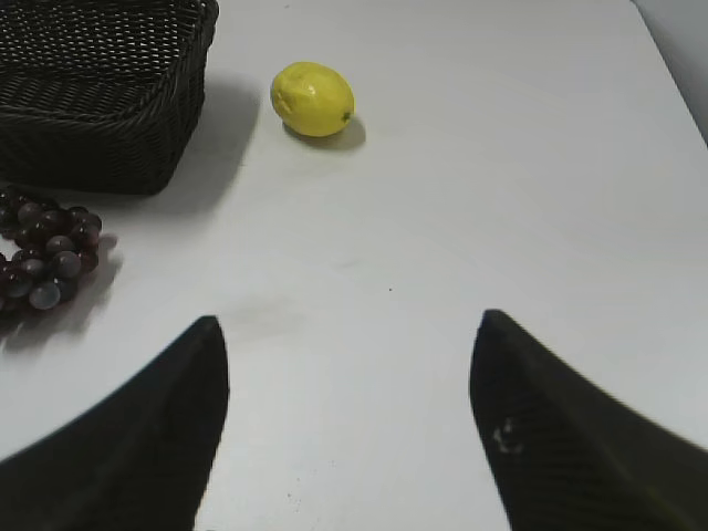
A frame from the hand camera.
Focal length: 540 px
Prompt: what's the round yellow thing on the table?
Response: it looks like a lemon.

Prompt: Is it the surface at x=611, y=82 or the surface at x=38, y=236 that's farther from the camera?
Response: surface at x=611, y=82

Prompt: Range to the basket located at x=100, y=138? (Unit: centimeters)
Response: 40.6

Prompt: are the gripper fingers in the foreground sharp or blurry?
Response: they look blurry, while the things further back on the table are clearer.

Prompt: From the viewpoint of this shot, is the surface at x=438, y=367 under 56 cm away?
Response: Yes.

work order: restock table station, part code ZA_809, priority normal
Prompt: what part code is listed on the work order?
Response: ZA_809

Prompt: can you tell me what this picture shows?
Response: a white table with a yellow lemon, a bunch of dark grapes and part of a black woven basket, seen between two dark gripper fingers.

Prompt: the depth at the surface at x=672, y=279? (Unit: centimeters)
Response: 39.0

